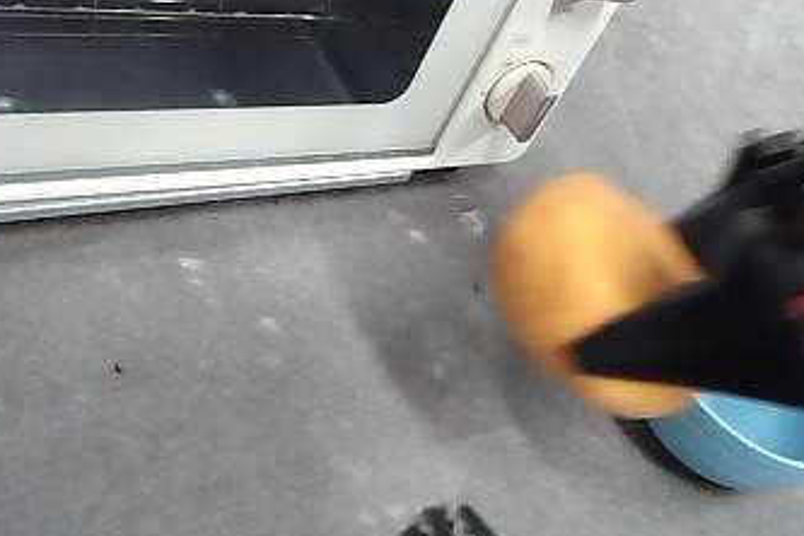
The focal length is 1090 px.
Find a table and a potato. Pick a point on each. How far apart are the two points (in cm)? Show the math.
Table: pixel (95, 469), depth: about 40.2 cm
Potato: pixel (587, 286), depth: about 37.9 cm
Gap in the image plane: about 19.0 cm
Depth gap = 40.2 - 37.9 = 2.3 cm
Total distance = sqrt(gap in the image plane^2 + depth gap^2) = sqrt(19.0^2 + 2.3^2) = 19.1 cm
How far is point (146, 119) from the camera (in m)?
0.437
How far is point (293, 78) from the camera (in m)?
0.470
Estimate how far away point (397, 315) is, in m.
0.518
